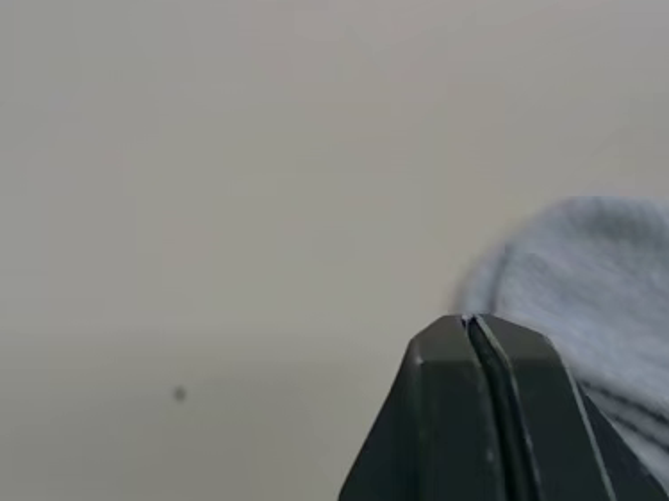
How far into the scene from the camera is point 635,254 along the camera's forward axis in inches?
6.48

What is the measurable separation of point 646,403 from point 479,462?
8.2 centimetres

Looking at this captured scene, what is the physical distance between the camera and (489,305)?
15.6 centimetres

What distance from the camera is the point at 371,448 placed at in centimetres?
6.9

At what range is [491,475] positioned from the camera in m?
0.060

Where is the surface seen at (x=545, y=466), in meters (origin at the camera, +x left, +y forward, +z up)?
(-0.019, 0.061, -0.019)

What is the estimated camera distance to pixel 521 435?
0.064 m

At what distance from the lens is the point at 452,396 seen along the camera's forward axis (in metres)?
0.068

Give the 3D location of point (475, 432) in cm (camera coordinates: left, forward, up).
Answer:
(-1.3, 6.4, -1.7)

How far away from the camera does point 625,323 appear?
14.9 centimetres

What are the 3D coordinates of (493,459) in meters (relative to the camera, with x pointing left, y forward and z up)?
(-0.014, 0.062, -0.019)

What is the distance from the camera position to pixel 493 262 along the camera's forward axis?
172 millimetres

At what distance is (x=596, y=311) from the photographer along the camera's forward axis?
152 mm
